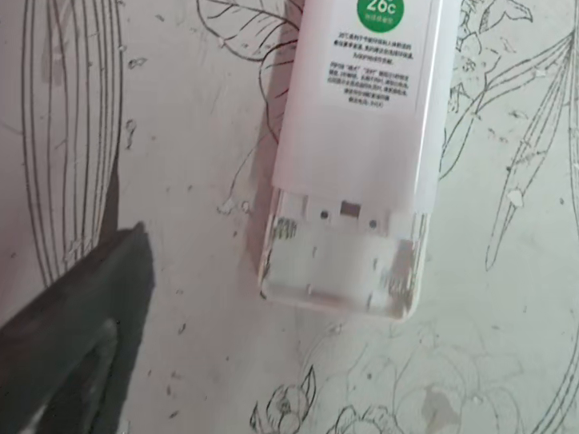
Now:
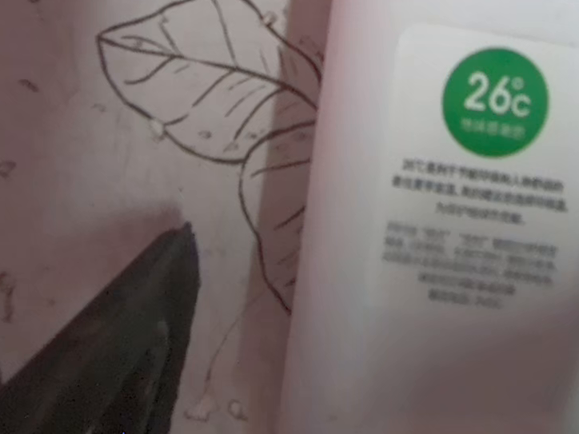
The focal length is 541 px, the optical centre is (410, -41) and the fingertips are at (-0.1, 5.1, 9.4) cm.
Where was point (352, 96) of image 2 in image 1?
[317, 4]
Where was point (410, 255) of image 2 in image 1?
[340, 79]
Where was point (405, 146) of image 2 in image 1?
[339, 26]
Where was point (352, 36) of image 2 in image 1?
out of view
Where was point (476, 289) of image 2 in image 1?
[370, 97]
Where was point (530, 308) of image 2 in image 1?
[396, 107]
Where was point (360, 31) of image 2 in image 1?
out of view
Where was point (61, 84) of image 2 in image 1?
[176, 18]
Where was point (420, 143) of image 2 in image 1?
[346, 25]
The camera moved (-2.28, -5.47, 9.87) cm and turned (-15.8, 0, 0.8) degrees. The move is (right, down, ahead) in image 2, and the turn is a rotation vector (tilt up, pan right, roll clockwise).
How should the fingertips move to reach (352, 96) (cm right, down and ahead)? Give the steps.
Same point in image 1: (317, 4)
Lens distortion: small
Without the rotation = (317, 4) rotated by (15.8, 0, -0.8) degrees = (315, -145)
Shift in y = -145 - 96 = -241 px
Pixels from centre = -145 - (-41) = -104 px
Depth = (focal length × move down - pixels from centre × move ahead) / shift = (541 × (-5.47) - (-104) × 9.87) / (-241) = (-2959.27 - (-1026.48)) / (-241) = -1932.79 / (-241) = 8.0 cm
Right of the camera = (x - centre x) × depth / focal length = (352 - 410) × 8.0 / 541 = -0.9 cm
Down from the camera = (y - centre y) × depth / focal length = (96 - (-41)) × 8.0 / 541 = 2.0 cm
Offset = (right, down, depth) - fingertips = (-0.9, 2.0, 8.0) - (-0.1, 5.1, 9.4) = (-0.8, -3.1, -1.4) cm
Between the fingers? no
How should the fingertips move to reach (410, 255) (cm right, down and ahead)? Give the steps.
Same point in image 1: (340, 79)
Lens distortion: small
Without the rotation = (340, 79) rotated by (15.8, 0, -0.8) degrees = (342, -71)
Shift in y = -71 - 255 = -326 px
Pixels from centre = -71 - (-41) = -30 px
Depth = (focal length × move down - pixels from centre × move ahead) / shift = (541 × (-5.47) - (-30) × 9.87) / (-326) = (-2959.27 - (-296.1)) / (-326) = -2663.17 / (-326) = 8.2 cm
Right of the camera ≈ 0.0 cm
Down from the camera ≈ 4.2 cm
Offset = (right, down, depth) - fingertips = (0.0, 4.2, 8.2) - (-0.1, 5.1, 9.4) = (0.1, -0.9, -1.2) cm
Between the fingers? maybe
